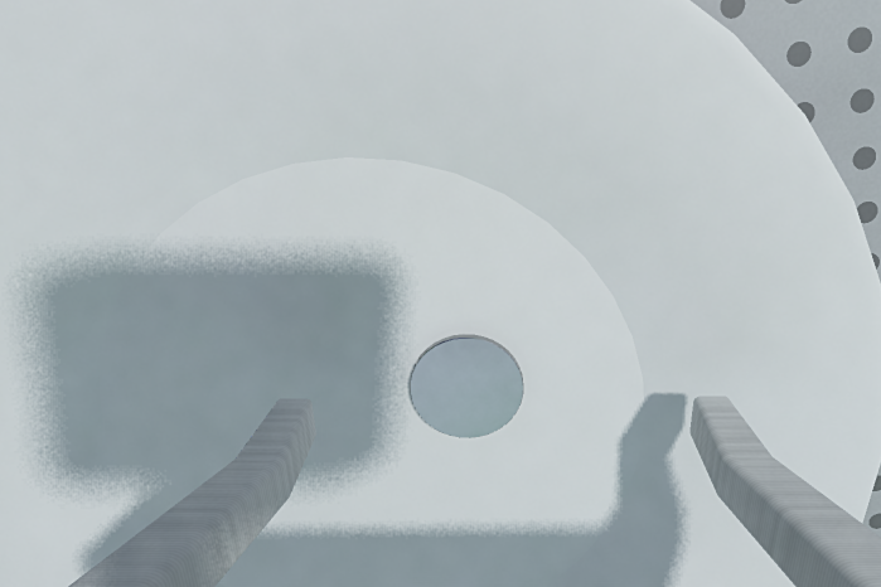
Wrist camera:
TCP lateral offset to the plate at [373, 232]	26 mm left.
the coin at [466, 386] lateral offset from the fingertips	8 mm left.
the spot at pixel [542, 92] offset from fingertips	7 mm right / 60 mm up / 12 mm forward.
